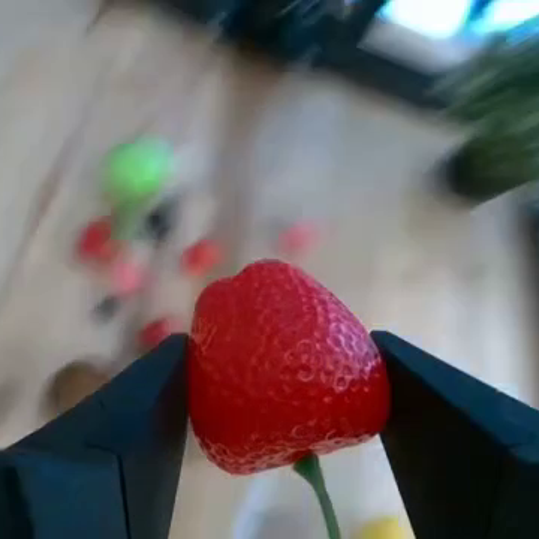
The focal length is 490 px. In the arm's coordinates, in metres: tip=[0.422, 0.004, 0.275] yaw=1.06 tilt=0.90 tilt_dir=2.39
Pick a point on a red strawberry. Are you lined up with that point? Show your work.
Red strawberry: at (279, 367)
Going straight down, the gripper lands at: (286, 352)
Error right in the image ≈ -0.009 m
Error up in the image ≈ -0.009 m
Image right, in the arm's axes = (cos(yaw), sin(yaw)) = (cos(1.06), sin(1.06)) = (0.489, 0.872)
Image up, in the arm's axes = (-sin(yaw), cos(yaw)) = (-0.872, 0.489)
Move = error right × image right + error up × image up = -0.009 × (0.489, 0.872) + (-0.009) × (-0.872, 0.489) = (0.003, -0.012) m
New position = tip + move = (0.422, 0.004) + (0.003, -0.012) = (0.425, -0.008) m
Length of the move = √(0.003² + (-0.012)²) = 0.012 m
Lined up (within 0.02 m)? 0.012 < 0.02, so yes
